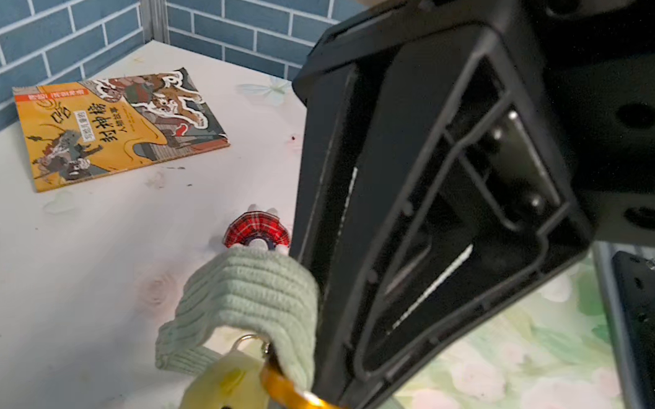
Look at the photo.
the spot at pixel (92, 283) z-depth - 14 inches
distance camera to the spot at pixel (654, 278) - 19 inches
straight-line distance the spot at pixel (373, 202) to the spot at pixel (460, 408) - 12 inches
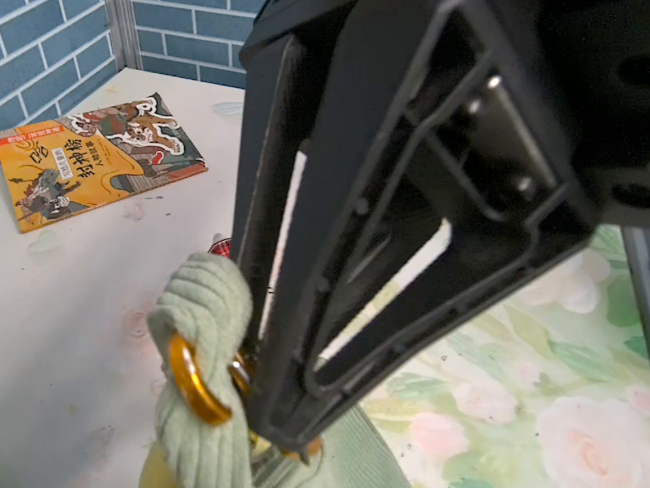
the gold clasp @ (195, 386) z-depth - 3 inches
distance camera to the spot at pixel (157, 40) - 28 inches
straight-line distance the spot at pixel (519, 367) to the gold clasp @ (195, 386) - 15 inches
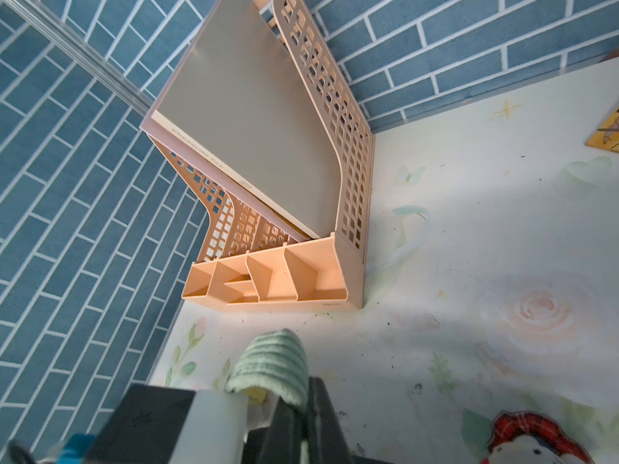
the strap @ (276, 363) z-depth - 3 inches
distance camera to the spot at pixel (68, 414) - 20 inches
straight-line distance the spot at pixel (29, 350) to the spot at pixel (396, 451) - 26 inches
